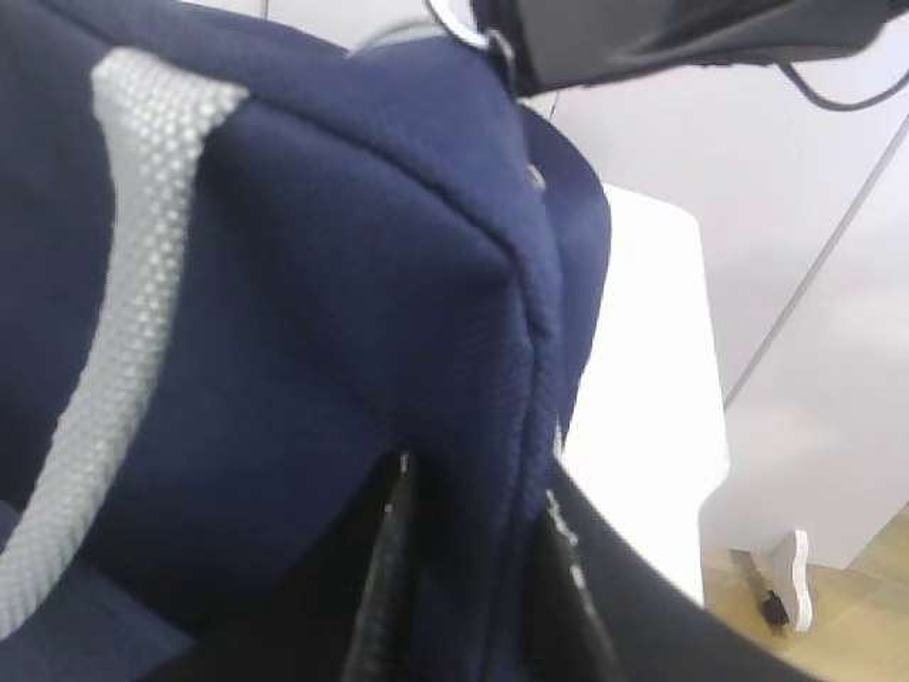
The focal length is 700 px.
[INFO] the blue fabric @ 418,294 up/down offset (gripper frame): up: 0.039 metres
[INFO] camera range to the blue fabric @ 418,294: 0.103 metres
